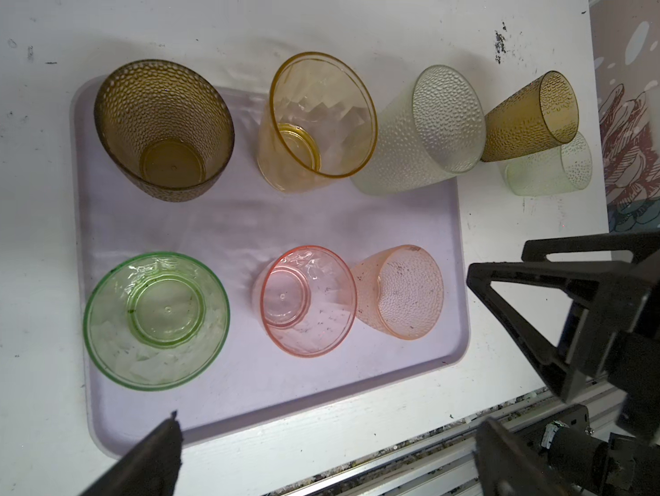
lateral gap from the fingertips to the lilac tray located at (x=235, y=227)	Left by 0.079 meters
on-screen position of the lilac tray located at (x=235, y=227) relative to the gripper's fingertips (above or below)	Above
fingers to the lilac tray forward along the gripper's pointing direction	0.192 meters
